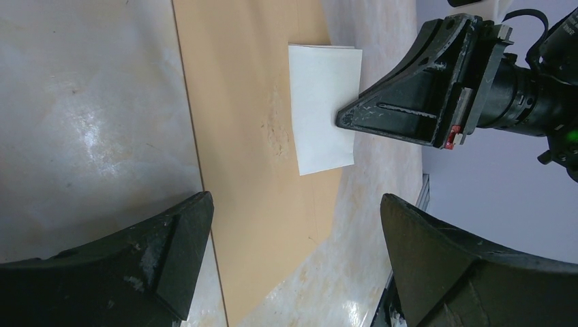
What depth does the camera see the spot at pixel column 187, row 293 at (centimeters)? 12cm from the camera.
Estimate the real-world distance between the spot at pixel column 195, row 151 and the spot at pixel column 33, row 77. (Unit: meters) Roughly 0.07m in a straight line.
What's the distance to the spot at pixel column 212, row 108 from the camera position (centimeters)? I'd say 16cm.
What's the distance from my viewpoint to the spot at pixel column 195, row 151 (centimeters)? Its depth is about 15cm.
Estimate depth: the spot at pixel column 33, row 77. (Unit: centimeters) About 9cm.
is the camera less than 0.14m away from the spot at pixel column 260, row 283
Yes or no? No
